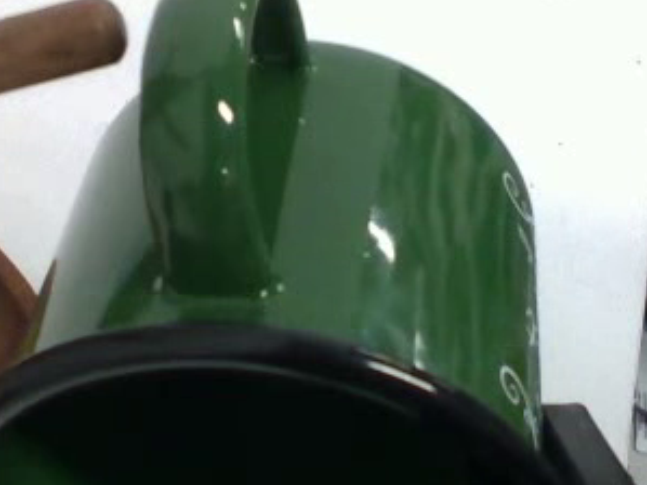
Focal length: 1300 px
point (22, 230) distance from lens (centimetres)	35.2
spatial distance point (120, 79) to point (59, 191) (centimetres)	4.3
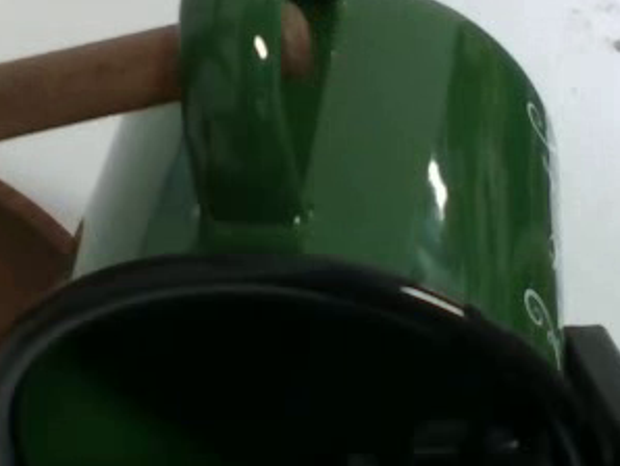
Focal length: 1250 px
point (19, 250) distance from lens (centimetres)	29.8
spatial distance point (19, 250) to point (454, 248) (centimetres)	16.2
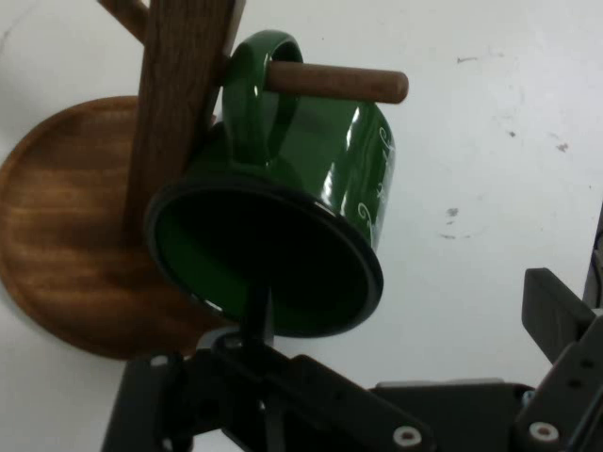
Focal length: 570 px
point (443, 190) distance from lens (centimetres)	39.0
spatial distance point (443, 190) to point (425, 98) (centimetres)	7.7
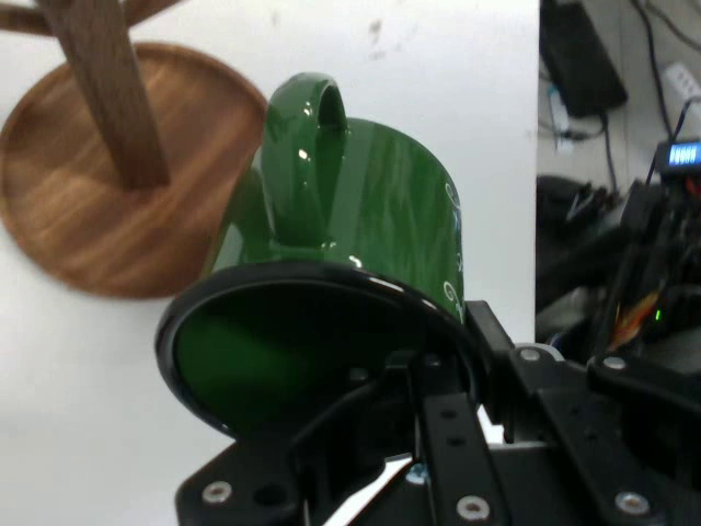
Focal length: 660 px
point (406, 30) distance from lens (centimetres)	42.3
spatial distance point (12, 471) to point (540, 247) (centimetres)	67.4
